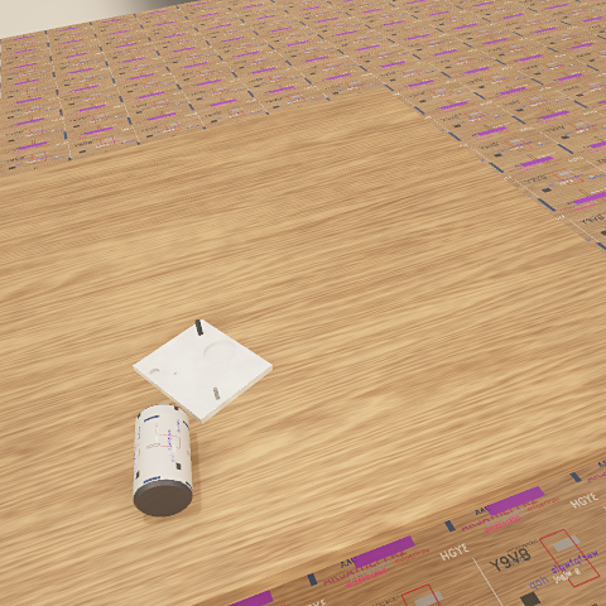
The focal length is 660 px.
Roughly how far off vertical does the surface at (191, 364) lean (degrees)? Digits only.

90

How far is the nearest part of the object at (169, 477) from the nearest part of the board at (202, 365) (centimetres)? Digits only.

2.3

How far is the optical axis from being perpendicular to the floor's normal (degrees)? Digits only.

39

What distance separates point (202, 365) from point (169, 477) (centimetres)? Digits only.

23.5

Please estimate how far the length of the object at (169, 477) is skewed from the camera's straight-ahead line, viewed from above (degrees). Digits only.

6

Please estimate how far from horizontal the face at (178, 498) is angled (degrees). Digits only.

90

